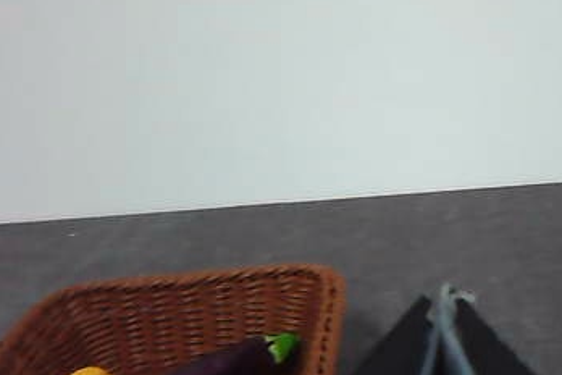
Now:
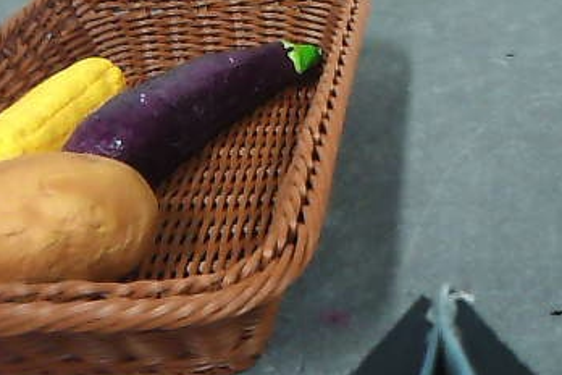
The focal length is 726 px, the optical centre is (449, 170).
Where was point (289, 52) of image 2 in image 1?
[270, 346]
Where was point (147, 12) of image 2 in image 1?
[137, 309]
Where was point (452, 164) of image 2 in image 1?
out of view
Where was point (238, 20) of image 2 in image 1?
[222, 312]
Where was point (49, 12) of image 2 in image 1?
[45, 319]
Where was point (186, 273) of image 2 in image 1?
out of view
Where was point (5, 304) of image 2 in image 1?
out of view
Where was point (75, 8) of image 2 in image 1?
[69, 311]
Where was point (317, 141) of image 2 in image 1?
out of view
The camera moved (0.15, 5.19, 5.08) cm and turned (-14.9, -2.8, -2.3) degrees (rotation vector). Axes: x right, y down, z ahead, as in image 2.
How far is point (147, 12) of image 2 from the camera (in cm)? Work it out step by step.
In image 1: (137, 309)
Lens distortion: small
Corrected for the turn = (137, 309) rotated by (14.9, 2.8, 2.3) degrees = (181, 106)
Parallax in y = 106 - 12 = 94 px
Pixels from centre = 106 - 170 = -64 px
Depth = (focal length * move down - pixels from centre * move ahead) / parallax = (726 * 5.19 - (-64) * 5.08) / 94 = (3767.94 - (-325.12)) / 94 = 4093.06 / 94 = 43.5 cm
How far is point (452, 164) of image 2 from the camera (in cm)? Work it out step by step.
In image 1: out of view, so can't triangulate
Estimated depth ~ 38.5 cm
